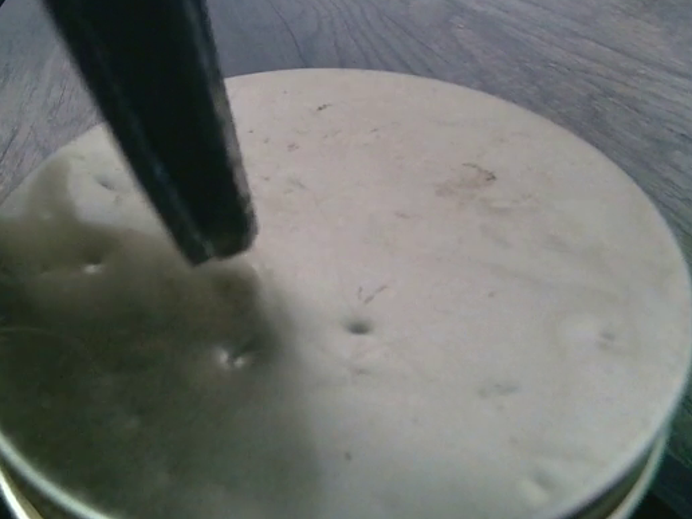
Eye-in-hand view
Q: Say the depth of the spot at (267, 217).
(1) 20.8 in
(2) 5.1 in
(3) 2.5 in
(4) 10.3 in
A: (3) 2.5 in
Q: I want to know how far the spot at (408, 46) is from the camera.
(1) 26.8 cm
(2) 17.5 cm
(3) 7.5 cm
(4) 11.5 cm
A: (1) 26.8 cm
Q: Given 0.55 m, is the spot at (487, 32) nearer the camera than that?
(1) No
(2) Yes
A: (2) Yes
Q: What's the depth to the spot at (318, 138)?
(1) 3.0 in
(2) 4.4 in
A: (1) 3.0 in
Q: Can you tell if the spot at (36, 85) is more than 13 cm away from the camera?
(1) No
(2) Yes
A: (2) Yes
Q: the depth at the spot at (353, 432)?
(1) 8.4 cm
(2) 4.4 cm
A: (2) 4.4 cm
